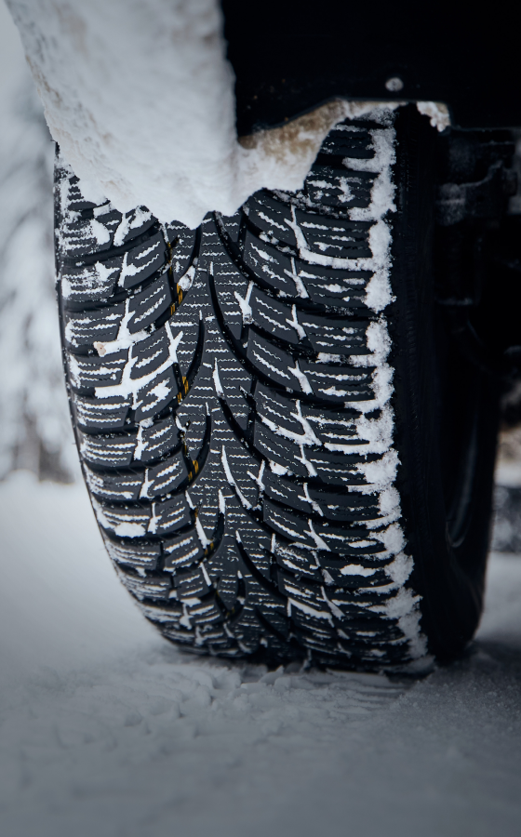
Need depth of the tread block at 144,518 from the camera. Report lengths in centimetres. 46.9
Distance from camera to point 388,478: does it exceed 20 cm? Yep.
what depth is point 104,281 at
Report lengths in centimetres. 43.6
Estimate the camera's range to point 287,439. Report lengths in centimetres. 42.1
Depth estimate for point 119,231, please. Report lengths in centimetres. 42.8
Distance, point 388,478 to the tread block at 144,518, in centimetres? 16.9
